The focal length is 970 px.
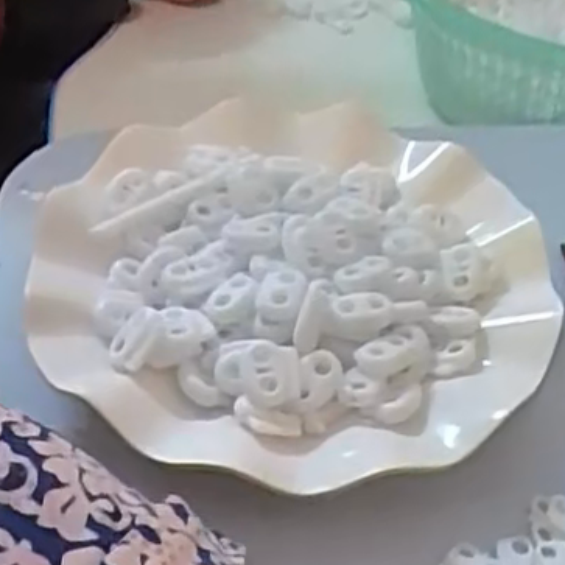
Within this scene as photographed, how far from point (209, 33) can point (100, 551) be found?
50.7cm

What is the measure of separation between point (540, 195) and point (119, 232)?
0.206 metres

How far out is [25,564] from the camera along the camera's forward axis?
22.6 centimetres

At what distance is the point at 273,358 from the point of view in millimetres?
311

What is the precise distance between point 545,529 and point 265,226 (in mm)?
148

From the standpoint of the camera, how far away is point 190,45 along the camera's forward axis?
67.9cm

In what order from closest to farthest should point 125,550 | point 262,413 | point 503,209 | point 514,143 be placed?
1. point 125,550
2. point 262,413
3. point 503,209
4. point 514,143

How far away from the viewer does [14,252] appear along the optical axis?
1.255 ft

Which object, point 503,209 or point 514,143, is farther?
point 514,143

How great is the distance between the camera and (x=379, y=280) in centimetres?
33.7

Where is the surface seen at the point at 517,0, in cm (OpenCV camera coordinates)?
(15.0, -17.9, 61.8)

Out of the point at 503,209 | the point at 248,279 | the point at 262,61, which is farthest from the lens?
the point at 262,61

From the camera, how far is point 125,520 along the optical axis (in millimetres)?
238

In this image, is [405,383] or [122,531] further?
[405,383]

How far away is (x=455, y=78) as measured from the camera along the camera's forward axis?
562mm

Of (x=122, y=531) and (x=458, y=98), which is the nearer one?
(x=122, y=531)

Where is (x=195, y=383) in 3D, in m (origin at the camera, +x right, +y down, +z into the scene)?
(-0.028, 0.033, 0.317)

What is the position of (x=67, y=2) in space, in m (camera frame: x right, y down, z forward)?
(-0.146, -0.191, 0.681)

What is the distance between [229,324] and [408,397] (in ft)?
0.213

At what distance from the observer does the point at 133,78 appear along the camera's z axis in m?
0.680

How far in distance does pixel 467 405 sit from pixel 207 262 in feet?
0.346

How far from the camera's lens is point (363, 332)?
0.324 m

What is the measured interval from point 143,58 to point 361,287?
1.254 feet
